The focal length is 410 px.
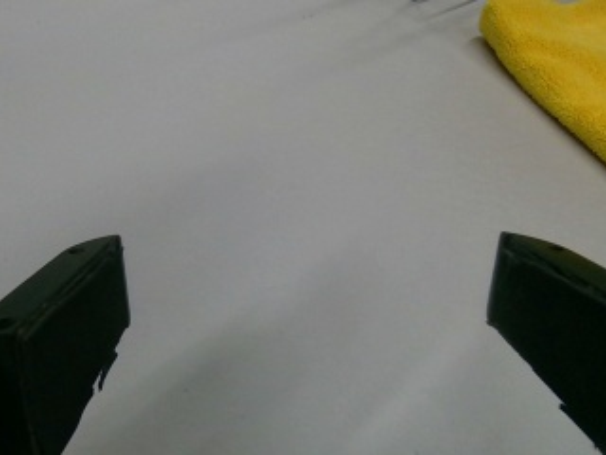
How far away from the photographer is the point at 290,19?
0.285 m

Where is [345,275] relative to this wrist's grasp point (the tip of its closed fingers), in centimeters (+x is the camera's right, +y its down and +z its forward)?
(1.7, 1.1, 4.8)

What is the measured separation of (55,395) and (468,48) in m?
0.315

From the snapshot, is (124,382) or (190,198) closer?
(124,382)

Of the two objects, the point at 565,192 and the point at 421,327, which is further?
the point at 565,192

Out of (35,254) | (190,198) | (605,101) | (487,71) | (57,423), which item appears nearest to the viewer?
(57,423)

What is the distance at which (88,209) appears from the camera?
162mm

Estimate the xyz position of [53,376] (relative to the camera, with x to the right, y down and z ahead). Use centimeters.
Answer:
(-4.0, 2.4, 6.3)

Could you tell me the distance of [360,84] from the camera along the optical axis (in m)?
0.247

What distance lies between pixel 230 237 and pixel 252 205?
0.020 m

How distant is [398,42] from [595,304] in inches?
10.05

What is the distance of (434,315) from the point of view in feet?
0.518

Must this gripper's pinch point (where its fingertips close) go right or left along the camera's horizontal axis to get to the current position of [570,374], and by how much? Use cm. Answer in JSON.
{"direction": "right", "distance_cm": 4.9}

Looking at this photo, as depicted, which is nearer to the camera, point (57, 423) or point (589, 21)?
point (57, 423)

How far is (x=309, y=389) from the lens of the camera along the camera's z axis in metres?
0.133

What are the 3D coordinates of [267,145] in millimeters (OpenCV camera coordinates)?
(-18, -41, 202)

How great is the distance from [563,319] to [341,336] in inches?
3.11

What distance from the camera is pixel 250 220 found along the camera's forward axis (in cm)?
17.1

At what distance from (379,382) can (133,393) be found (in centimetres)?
7.9

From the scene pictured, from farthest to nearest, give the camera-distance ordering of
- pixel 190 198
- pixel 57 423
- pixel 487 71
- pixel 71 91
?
pixel 487 71, pixel 71 91, pixel 190 198, pixel 57 423

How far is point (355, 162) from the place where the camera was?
0.204m

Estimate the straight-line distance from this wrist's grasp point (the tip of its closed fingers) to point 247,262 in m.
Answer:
0.050

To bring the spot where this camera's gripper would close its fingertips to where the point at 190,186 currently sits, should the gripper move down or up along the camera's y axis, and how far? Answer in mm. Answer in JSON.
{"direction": "up", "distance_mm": 26}

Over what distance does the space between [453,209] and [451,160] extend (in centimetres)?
3.5

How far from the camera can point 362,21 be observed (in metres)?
0.297

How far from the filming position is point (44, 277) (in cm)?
7.0

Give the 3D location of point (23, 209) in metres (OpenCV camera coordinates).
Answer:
(-0.114, -0.007, 0.157)
